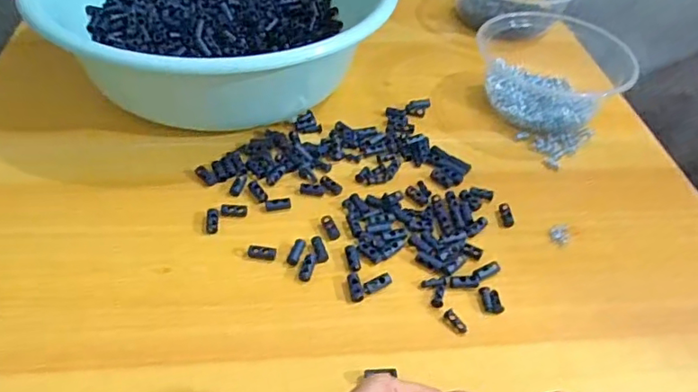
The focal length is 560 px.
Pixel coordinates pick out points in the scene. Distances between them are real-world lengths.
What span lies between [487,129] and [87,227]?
1.086ft

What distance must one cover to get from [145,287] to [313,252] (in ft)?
0.357

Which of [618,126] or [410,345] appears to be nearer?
[410,345]

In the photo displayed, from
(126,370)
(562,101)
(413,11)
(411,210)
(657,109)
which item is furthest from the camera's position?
(657,109)

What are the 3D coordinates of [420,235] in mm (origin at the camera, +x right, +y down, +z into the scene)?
(50, 28, 393)

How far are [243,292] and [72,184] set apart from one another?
0.510ft

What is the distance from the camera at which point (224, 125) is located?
18.21 inches

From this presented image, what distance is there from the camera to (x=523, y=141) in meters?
0.484

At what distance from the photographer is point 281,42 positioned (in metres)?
0.529

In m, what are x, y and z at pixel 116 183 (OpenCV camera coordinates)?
(-0.171, -0.009, 0.409)

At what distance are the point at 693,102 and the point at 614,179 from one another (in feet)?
1.900

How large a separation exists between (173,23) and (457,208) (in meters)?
0.311

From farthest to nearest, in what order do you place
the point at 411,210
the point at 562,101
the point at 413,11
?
the point at 413,11, the point at 562,101, the point at 411,210

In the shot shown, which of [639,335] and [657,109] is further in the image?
[657,109]

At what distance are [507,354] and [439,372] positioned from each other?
0.046 metres

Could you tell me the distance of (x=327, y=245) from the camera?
1.254ft

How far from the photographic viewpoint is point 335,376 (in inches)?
12.62

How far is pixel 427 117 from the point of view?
1.634 feet

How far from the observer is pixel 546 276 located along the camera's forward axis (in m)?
0.380

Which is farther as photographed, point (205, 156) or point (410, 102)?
point (410, 102)

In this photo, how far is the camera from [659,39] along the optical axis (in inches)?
31.47

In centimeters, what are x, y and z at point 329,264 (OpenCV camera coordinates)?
(-1.3, 4.6, 37.2)

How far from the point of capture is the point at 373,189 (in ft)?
1.396
